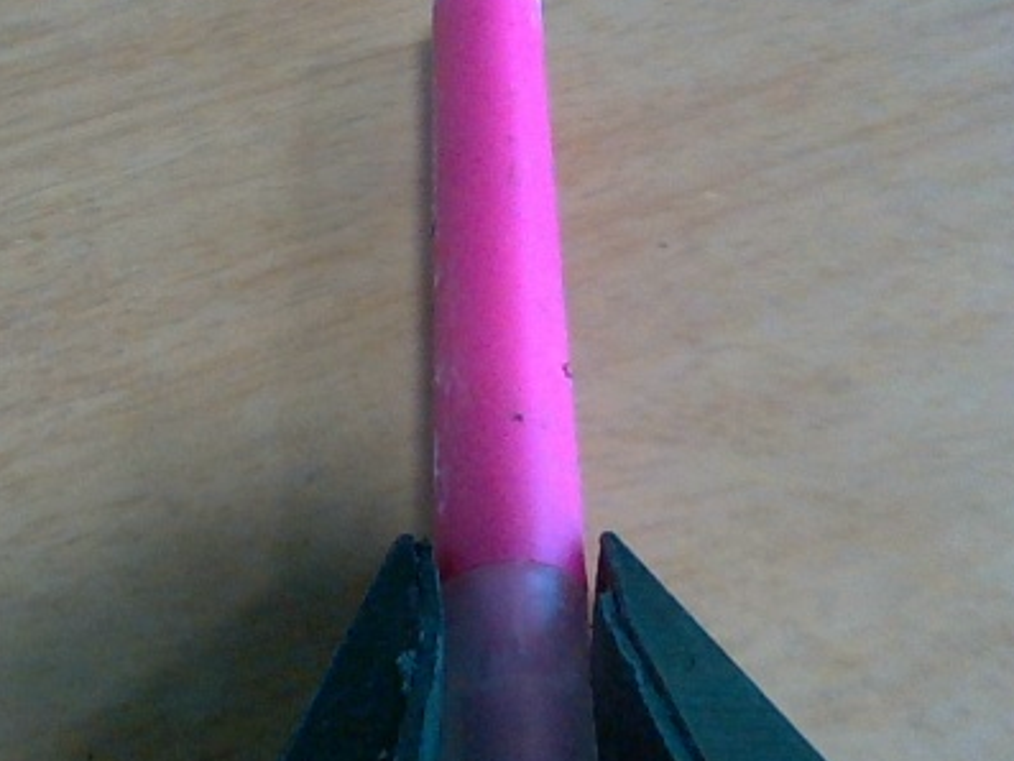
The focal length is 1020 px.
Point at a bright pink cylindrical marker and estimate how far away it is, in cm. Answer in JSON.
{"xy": [504, 394], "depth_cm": 10.8}
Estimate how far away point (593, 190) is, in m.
0.145
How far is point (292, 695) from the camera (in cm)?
10.8
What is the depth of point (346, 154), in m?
0.154
